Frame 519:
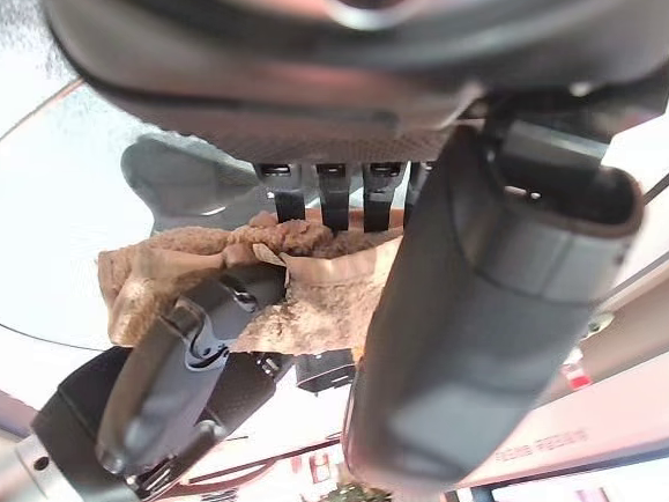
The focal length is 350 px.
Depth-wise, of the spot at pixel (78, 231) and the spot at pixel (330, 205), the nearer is the spot at pixel (330, 205).
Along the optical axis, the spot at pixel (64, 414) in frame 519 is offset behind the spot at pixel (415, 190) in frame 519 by 61 mm.
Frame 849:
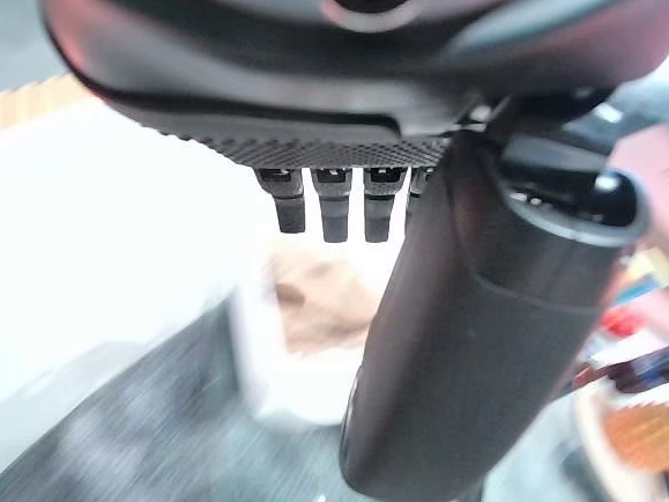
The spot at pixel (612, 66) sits 48 mm from the camera.
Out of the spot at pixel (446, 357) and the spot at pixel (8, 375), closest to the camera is the spot at pixel (446, 357).
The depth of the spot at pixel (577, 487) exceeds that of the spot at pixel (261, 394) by 169 mm.
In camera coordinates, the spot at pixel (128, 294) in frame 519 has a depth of 190 mm.
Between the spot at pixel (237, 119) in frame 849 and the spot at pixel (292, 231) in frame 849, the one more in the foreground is the spot at pixel (237, 119) in frame 849.
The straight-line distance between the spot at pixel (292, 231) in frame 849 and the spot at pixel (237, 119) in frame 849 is 102 mm.
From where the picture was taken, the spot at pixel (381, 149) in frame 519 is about 77 mm away.
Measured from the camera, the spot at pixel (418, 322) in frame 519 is 70 mm away.
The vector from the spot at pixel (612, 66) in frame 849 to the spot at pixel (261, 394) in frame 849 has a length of 317 mm.
